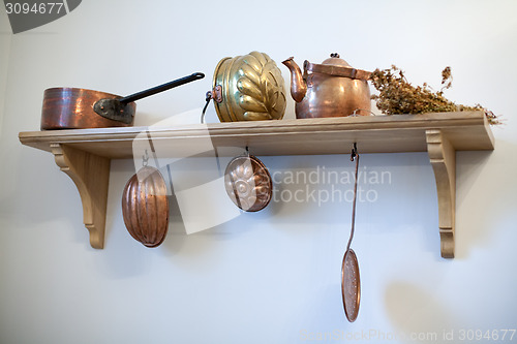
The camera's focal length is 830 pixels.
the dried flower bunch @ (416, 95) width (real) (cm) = 13
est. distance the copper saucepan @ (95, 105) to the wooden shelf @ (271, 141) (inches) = 19
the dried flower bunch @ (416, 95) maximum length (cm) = 30
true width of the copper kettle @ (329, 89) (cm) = 19
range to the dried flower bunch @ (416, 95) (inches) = 74
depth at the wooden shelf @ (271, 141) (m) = 2.08
